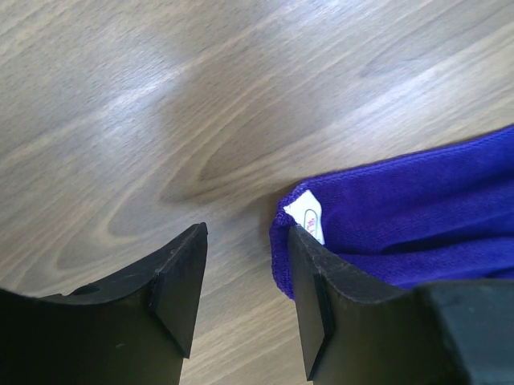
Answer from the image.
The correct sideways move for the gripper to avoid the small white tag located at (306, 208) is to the left.
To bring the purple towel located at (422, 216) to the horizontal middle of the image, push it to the left.
